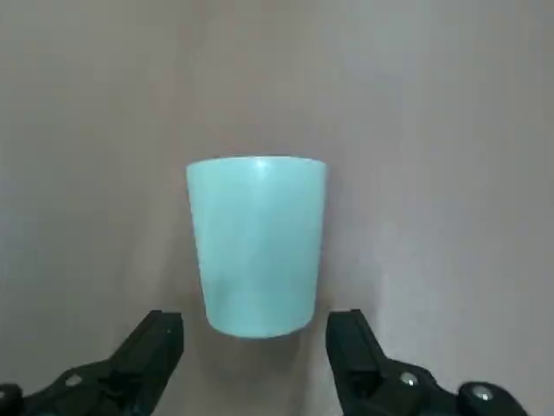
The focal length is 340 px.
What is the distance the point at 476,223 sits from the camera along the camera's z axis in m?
0.206

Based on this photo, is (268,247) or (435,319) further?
(435,319)

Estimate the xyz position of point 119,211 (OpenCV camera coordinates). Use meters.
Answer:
(-0.105, 0.003, 0.225)

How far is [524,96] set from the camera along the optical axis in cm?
21.6

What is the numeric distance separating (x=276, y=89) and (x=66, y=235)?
17.2 centimetres

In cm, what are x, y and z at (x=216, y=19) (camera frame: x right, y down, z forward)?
(-4.3, -13.4, 24.2)

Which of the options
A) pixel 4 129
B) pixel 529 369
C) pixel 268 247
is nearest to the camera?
pixel 268 247

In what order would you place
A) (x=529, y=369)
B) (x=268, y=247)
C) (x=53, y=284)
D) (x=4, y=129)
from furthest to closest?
(x=4, y=129) > (x=53, y=284) > (x=529, y=369) > (x=268, y=247)

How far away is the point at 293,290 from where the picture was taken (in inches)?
6.21

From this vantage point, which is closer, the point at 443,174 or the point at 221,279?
the point at 221,279

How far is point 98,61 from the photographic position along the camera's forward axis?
245 mm

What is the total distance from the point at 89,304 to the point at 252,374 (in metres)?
0.113

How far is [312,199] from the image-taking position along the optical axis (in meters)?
0.161

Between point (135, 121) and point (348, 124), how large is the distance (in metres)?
0.145

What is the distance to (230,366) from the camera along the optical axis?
20.4cm

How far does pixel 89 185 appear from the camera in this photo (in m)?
0.230

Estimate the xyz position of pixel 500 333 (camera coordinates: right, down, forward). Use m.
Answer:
(0.131, 0.073, 0.195)

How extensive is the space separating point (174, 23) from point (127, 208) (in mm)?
137

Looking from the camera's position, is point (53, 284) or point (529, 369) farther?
point (53, 284)

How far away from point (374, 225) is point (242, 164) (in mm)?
102

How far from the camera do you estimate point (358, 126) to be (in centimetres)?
22.2

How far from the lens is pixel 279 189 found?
15.2cm

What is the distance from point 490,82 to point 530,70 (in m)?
0.027
